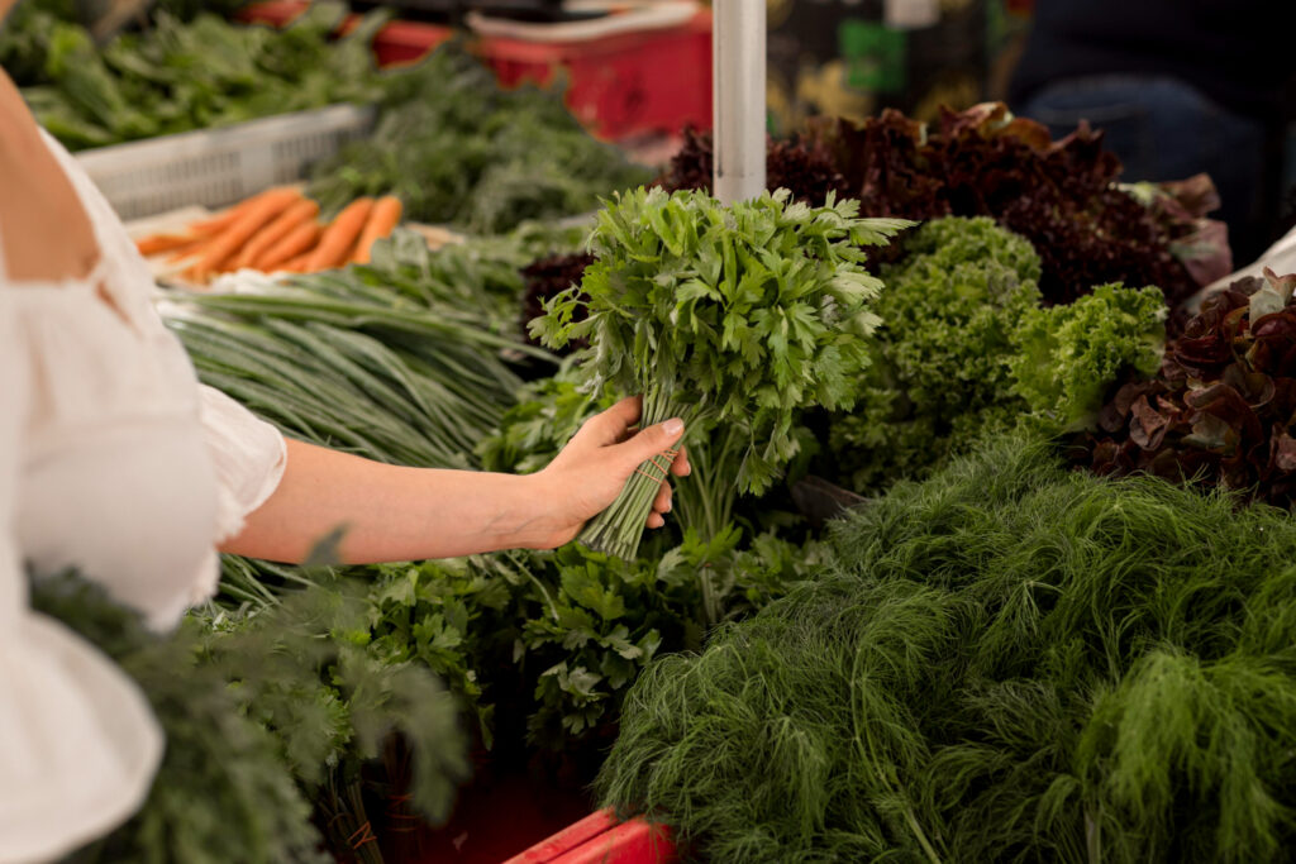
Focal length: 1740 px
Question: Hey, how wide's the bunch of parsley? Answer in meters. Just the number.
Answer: 0.21

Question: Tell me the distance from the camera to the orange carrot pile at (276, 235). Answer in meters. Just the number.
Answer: 1.97

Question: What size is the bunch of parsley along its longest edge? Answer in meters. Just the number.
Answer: 0.29

